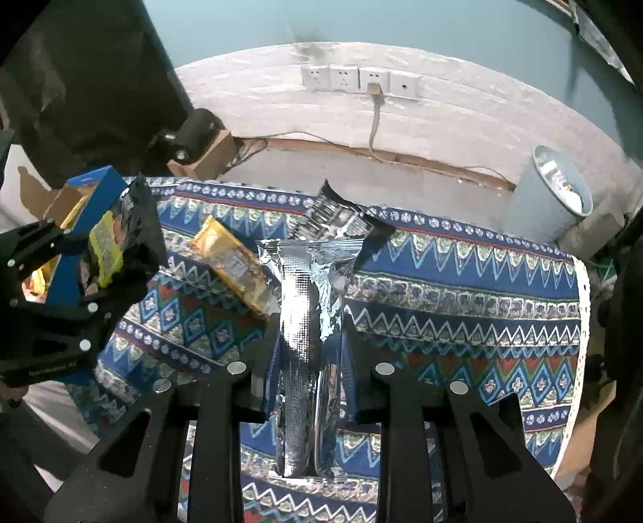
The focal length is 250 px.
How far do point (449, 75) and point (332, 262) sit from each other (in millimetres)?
677

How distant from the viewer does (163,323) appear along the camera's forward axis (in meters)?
0.246

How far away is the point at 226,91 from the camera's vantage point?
2.284 ft

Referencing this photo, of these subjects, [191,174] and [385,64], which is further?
[191,174]

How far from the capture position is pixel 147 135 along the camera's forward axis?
66.1 cm

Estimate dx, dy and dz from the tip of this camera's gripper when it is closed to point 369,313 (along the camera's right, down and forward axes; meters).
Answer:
(0.056, 0.014, 0.103)

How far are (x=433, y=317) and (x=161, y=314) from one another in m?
0.299

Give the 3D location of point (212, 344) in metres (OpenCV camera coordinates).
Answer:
(-0.105, 0.089, 0.239)

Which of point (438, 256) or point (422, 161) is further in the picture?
point (422, 161)

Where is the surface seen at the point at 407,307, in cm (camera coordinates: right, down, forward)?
(9.5, 4.6, 22.9)

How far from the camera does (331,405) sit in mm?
95

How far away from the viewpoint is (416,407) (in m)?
0.055

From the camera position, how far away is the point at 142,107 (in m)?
0.583

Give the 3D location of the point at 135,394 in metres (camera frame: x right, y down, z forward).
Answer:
(-0.209, 0.159, 0.208)

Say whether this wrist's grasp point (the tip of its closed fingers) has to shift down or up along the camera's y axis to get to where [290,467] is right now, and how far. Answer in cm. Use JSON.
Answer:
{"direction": "down", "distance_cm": 5.5}

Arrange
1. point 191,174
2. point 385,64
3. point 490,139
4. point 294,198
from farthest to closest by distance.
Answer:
point 191,174
point 490,139
point 385,64
point 294,198

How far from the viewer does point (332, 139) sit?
0.797m

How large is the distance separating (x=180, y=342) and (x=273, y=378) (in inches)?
8.52

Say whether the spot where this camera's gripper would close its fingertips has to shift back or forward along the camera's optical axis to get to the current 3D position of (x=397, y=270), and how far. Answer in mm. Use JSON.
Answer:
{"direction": "forward", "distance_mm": 109}

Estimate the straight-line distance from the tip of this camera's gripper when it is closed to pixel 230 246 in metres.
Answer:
0.154

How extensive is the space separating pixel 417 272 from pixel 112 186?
0.402m

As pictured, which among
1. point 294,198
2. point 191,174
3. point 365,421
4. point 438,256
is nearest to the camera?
point 365,421

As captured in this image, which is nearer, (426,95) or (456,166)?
(426,95)

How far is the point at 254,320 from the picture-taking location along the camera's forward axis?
0.812 ft

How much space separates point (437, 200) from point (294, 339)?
75.7cm

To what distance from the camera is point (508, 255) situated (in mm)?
208

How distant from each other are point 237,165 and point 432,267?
85.8cm
